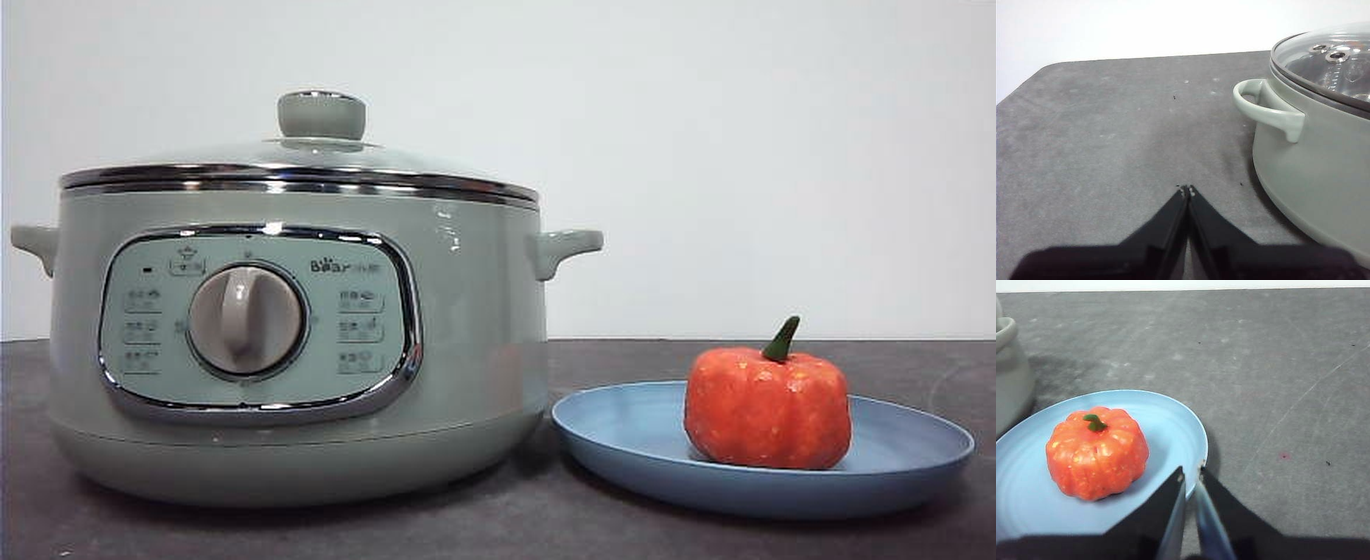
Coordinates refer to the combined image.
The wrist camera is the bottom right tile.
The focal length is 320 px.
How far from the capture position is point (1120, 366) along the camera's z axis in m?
0.458

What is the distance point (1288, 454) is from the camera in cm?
29.2

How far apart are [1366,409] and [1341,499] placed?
0.128 meters

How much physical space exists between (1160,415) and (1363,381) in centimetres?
24.2

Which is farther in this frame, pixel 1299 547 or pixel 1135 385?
pixel 1135 385

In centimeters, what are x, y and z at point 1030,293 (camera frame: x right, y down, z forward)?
(-39.1, -32.8, 82.4)

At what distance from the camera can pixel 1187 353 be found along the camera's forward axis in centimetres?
47.5

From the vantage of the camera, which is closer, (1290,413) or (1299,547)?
(1299,547)

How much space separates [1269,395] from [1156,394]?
5.13 inches

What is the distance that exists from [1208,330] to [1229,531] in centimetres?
49.1

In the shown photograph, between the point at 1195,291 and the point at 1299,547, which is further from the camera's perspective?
the point at 1195,291

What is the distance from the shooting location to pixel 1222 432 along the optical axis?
32.5cm

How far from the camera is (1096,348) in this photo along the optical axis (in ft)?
1.698

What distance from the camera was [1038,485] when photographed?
287 millimetres

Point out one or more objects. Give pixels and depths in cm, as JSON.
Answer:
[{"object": "orange pumpkin", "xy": [1096, 452], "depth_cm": 23.8}, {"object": "blue plate", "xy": [1009, 476], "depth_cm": 29.1}]

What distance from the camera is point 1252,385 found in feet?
1.272

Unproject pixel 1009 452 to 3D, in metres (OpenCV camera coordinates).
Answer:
(-0.164, 0.031, 0.306)

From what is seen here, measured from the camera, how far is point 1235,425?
1.087 ft
